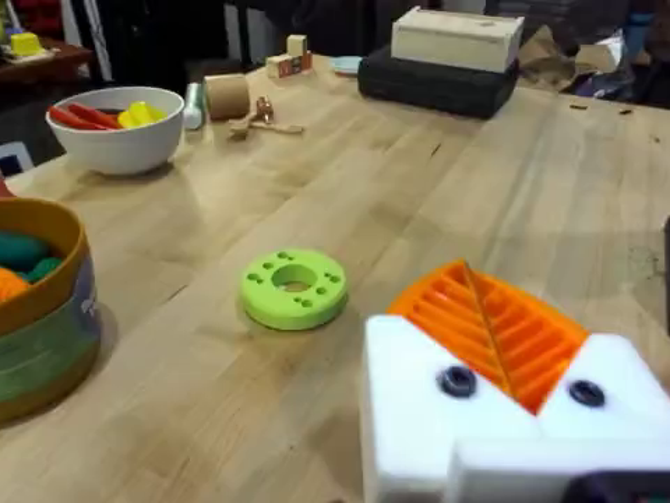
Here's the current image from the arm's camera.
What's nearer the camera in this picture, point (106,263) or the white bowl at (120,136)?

Should be point (106,263).

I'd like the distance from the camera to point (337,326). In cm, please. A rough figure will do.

Depth: 41 centimetres.

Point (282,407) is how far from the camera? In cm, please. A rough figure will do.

It's 34 centimetres away.

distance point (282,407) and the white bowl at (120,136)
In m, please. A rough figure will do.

Somewhere around 0.36 metres.

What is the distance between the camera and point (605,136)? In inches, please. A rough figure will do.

I'd estimate 29 inches.

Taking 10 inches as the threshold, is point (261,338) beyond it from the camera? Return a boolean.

true

